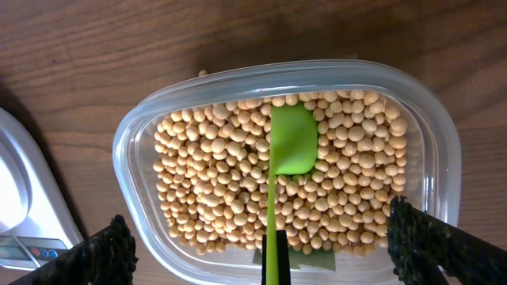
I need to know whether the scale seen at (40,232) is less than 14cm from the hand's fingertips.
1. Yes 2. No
2. No
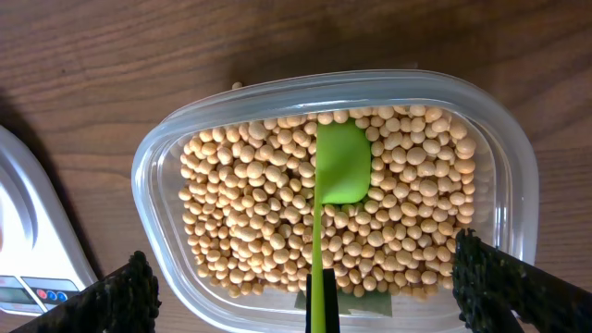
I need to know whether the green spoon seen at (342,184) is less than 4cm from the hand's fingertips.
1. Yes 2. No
2. No
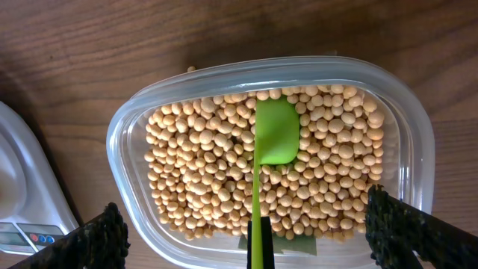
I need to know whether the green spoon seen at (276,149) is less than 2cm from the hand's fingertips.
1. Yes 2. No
2. No
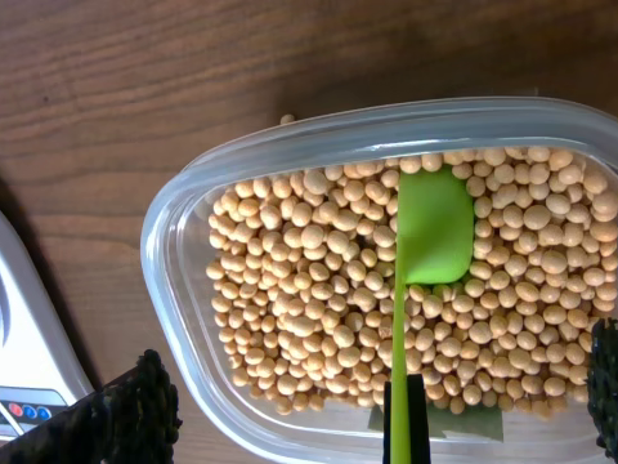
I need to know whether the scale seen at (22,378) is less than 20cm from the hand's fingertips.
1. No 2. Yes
1. No
